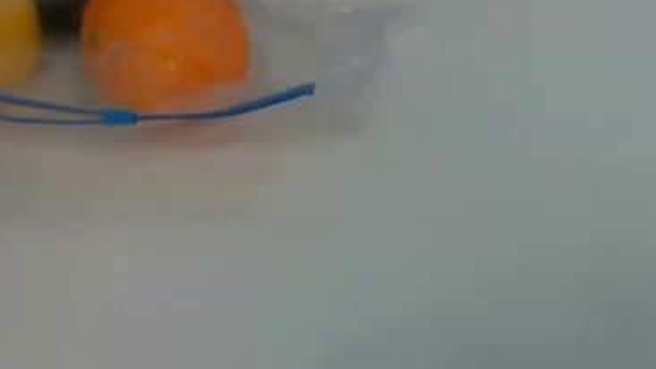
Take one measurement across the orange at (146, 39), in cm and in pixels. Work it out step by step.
Real span ≈ 7.6 cm
Opposite edges: (82, 39), (249, 39)
Span in pixels = 249 - 82 = 167 px
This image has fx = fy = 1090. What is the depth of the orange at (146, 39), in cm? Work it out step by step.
Depth = focal length · real span / span in pixels = 1090 · 7.6 / 167 = 49.6 cm
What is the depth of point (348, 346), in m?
0.47
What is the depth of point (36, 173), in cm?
53.0
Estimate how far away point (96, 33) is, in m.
0.51
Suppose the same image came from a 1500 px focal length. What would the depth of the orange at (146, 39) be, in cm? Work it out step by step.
Depth = focal length · real span / span in pixels = 1500 · 7.6 / 167 = 68.3 cm
